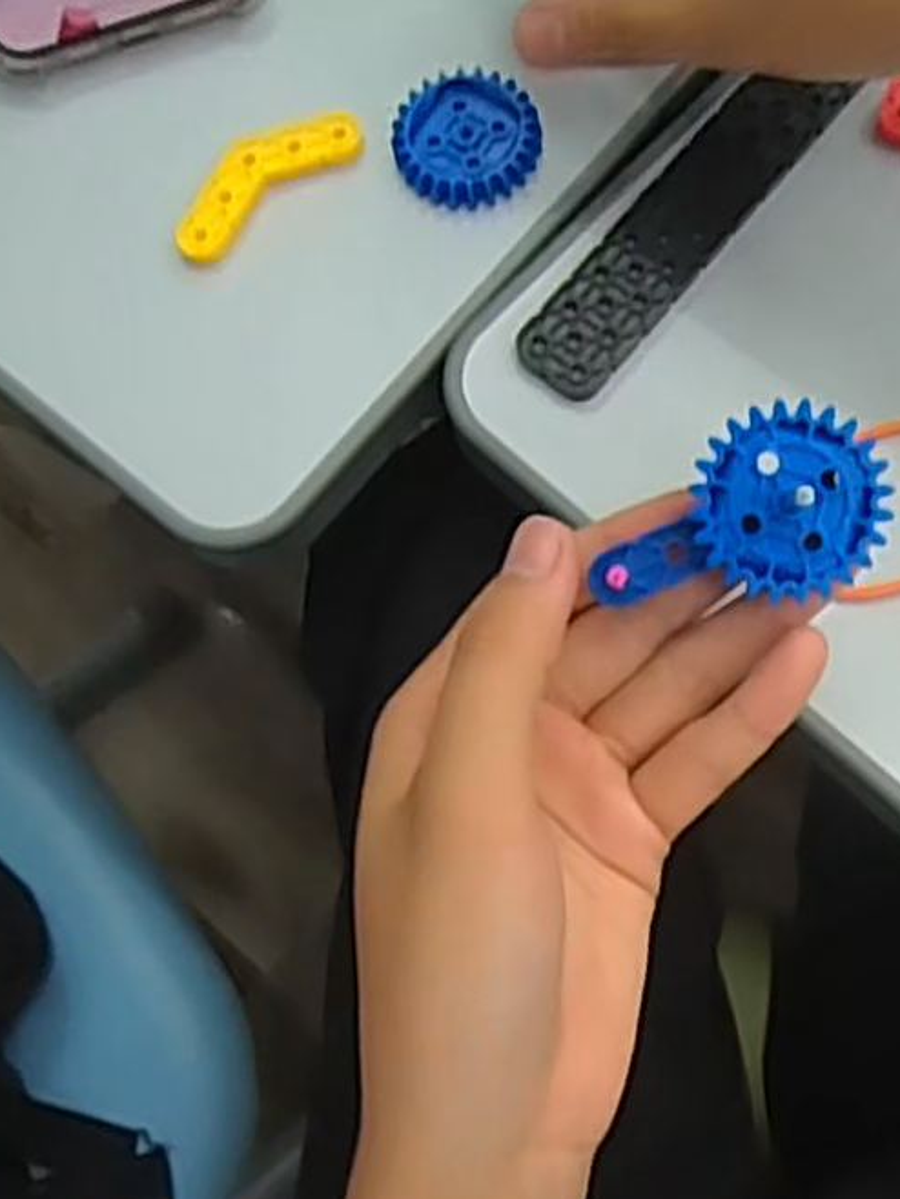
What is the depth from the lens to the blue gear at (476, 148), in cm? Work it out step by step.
Opposite edges: (390, 139), (543, 139)
Actual span across the view ≈ 4.2 cm
Span in pixels = 543 − 390 = 153 px
Focal length ≈ 1250 px
Distance = focal length × actual span / span in pixels = 1250 × 4.2 / 153 = 34.3 cm
